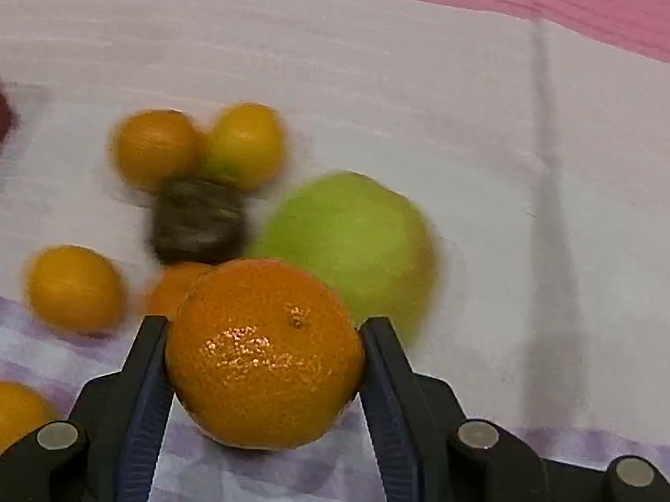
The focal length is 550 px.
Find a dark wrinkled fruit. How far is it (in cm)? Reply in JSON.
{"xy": [196, 220], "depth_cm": 21.2}
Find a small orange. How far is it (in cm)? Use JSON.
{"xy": [157, 148], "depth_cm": 22.5}
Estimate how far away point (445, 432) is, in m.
0.078
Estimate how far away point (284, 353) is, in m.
0.096
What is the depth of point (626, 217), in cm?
21.9
